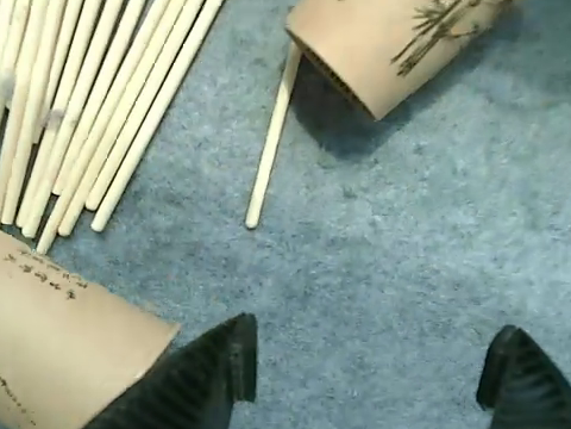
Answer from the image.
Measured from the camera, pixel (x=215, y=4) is 21.8 centimeters away.
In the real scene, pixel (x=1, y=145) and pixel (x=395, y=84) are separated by 16.1 centimeters, point to point.
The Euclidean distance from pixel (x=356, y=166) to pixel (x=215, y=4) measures 8.7 centimeters.
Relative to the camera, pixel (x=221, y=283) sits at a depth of 24.1 centimeters.
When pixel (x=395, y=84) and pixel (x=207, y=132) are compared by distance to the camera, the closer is pixel (x=395, y=84).
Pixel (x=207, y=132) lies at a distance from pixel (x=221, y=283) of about 6.7 centimeters.
